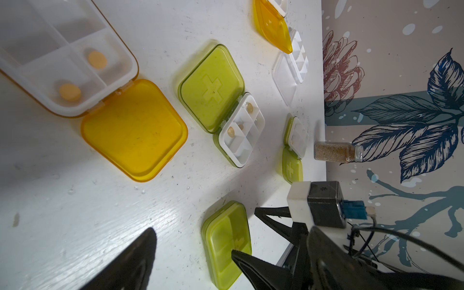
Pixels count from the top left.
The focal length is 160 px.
<question>Sweeping your gaze from the left side of the picture, which of the lime-lidded pillbox at <223, 108> or the orange-yellow lid at <136, 130> would you notice later?</question>
<answer>The lime-lidded pillbox.</answer>
<question>If the picture were gradually cropped from its left side, which of the orange-yellow lid at <136, 130> or the lime-lidded pillbox at <223, 108> would survive longer?</question>
<answer>The lime-lidded pillbox.</answer>
